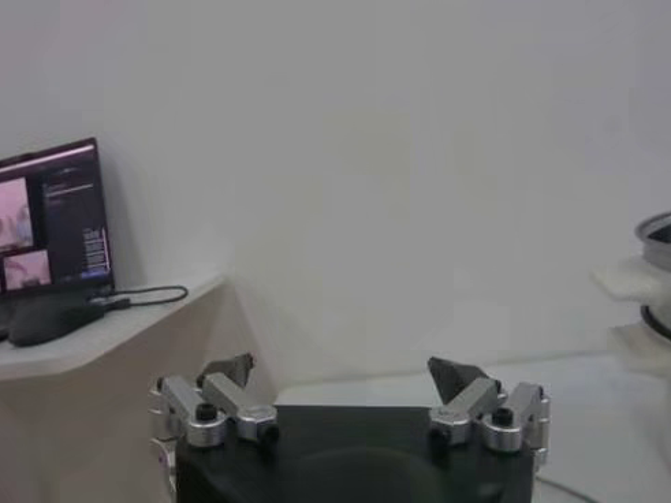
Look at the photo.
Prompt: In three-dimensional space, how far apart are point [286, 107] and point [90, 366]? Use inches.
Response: 23.1 inches

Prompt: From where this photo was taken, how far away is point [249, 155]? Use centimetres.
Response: 70.6 centimetres

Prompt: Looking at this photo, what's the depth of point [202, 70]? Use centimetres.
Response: 70.2 centimetres

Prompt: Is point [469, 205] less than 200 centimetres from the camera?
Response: yes

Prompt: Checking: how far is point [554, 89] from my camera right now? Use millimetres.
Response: 607 millimetres

